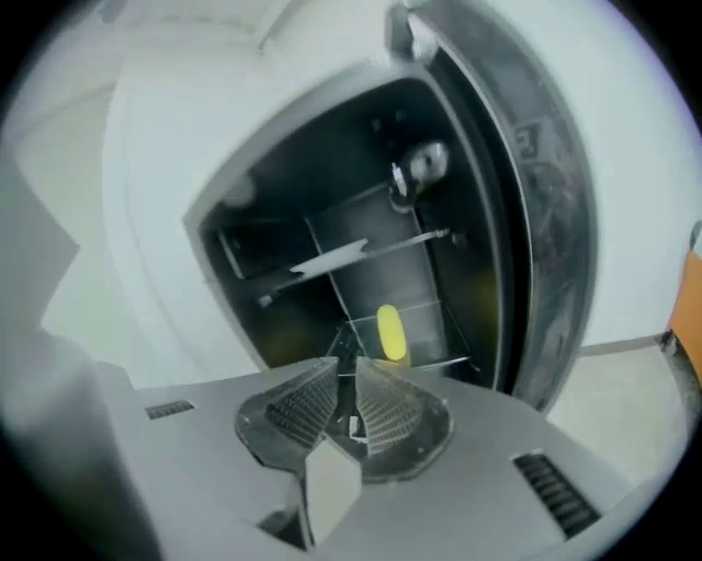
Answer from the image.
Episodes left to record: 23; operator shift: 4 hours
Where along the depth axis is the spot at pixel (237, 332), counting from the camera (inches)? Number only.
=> 9.0
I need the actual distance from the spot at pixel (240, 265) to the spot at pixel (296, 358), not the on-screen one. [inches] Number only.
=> 8.2
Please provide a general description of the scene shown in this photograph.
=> A wide-angle view shows a gripper with two textured, dark-edged fingers facing an open compartment with a dark interior. Inside the compartment are a shelf or rack and an elongated yellow object, and an open door stands to the right. The surrounding surfaces are mostly white, and an orange object is partly visible at the right edge.
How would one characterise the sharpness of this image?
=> The image is rather soft, with noticeable blur in several areas.
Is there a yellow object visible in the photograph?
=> Yes, a yellow object is visible.
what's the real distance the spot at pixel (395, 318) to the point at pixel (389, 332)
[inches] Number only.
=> 1.9
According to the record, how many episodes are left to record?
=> There are 23 episodes left to record.
